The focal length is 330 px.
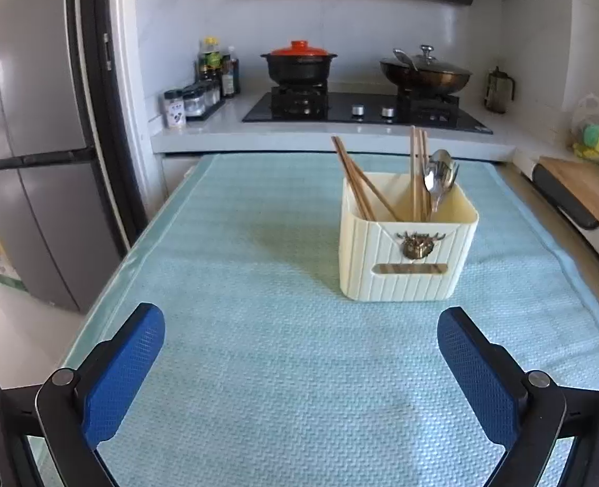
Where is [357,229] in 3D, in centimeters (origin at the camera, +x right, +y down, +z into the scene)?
(6.3, -1.5, 35.4)

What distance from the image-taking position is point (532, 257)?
457 millimetres

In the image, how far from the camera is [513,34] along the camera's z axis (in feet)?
2.913

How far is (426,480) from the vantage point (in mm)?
223

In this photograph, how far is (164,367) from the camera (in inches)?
13.09

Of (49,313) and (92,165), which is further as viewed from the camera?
(49,313)

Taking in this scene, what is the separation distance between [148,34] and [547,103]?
1.267 meters

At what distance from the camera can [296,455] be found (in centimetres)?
25.7

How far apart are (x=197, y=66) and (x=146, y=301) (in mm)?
1002

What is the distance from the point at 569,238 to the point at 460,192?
356mm

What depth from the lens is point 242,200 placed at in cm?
62.6

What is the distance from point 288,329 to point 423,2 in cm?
130.3

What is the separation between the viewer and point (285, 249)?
19.90 inches

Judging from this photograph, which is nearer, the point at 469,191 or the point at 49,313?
the point at 469,191

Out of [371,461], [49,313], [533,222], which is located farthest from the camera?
[49,313]

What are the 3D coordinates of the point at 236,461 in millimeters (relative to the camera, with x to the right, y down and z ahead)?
(-58, 204, 251)

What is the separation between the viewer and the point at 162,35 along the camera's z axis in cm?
76.7

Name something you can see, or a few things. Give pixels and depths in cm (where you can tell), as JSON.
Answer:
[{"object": "cream ribbed utensil holder", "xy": [408, 257], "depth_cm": 36.1}, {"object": "wok", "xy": [426, 74], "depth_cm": 81.2}, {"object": "red-lidded pot", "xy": [300, 64], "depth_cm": 88.4}, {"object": "light blue mat", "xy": [276, 368], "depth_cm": 33.9}, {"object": "fridge", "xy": [22, 130]}]
